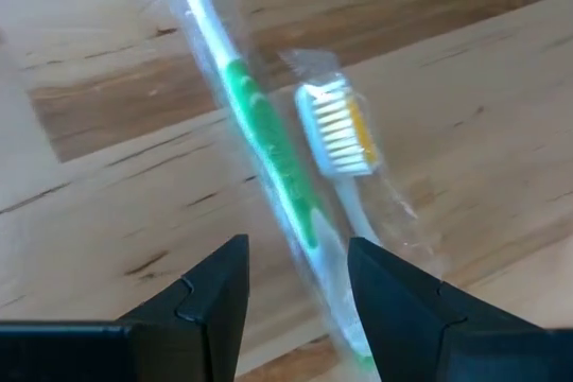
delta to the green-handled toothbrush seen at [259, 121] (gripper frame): 1.2 centimetres left, then 4.0 centimetres up, then 0.9 centimetres forward
